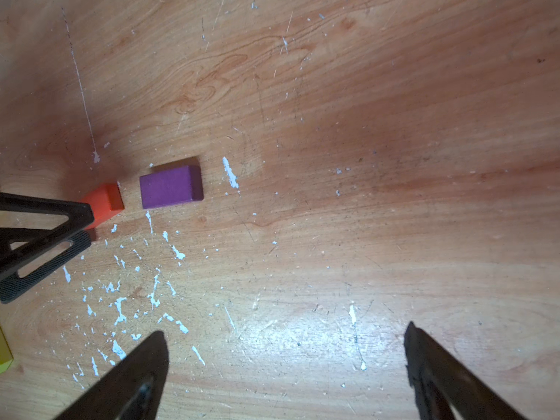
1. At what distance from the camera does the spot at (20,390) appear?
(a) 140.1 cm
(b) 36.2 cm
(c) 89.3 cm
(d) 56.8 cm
(b) 36.2 cm
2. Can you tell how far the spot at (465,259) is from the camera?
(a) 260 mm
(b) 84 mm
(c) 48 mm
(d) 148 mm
(d) 148 mm
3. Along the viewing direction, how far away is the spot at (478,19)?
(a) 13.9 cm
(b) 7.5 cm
(a) 13.9 cm
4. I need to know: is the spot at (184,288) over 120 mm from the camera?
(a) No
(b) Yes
(b) Yes
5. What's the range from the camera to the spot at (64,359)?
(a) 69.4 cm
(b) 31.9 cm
(b) 31.9 cm
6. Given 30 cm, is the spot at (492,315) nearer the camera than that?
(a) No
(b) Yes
(b) Yes
